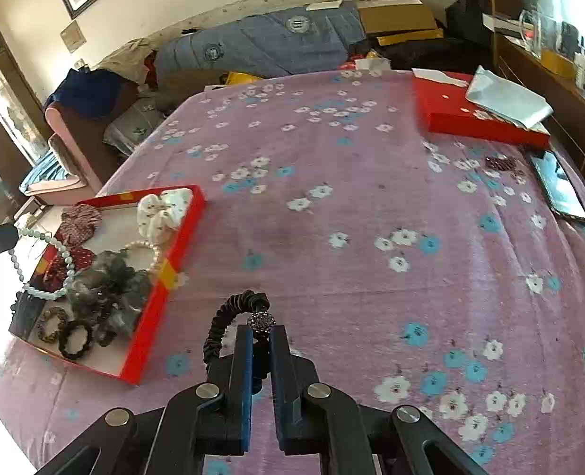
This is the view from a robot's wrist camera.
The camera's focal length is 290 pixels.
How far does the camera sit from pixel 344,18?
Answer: 121.7 centimetres
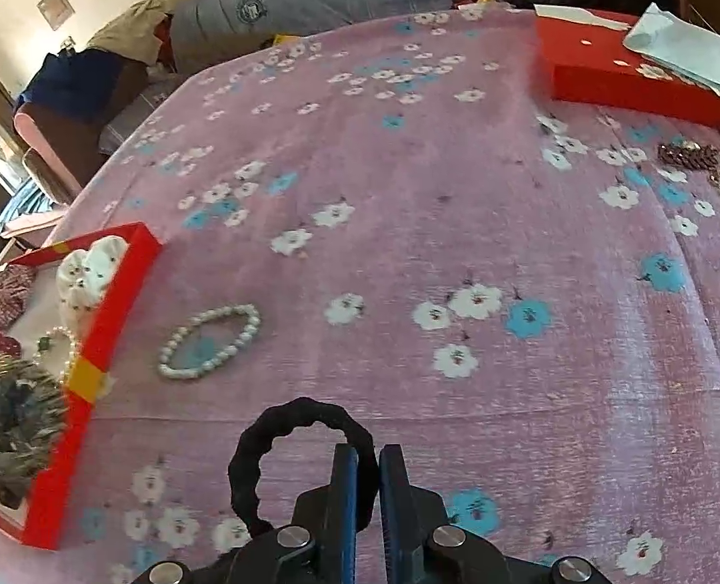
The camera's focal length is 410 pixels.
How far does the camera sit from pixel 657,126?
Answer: 25.7 centimetres
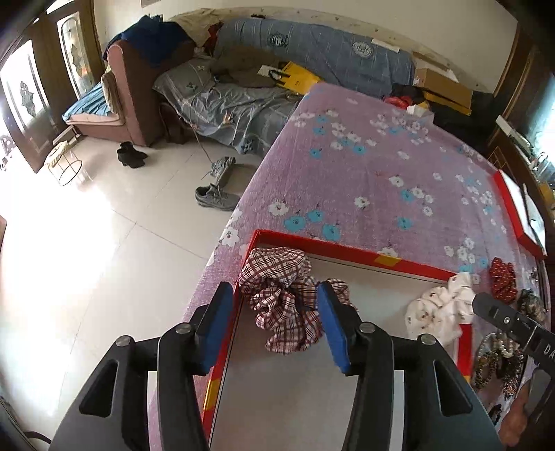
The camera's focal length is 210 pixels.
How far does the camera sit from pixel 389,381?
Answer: 4.7 centimetres
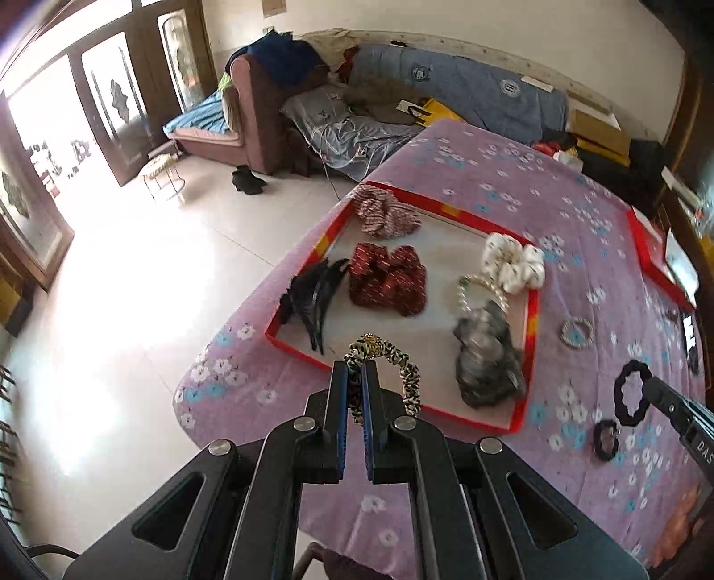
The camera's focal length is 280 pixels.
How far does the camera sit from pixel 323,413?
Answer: 8.7 centimetres
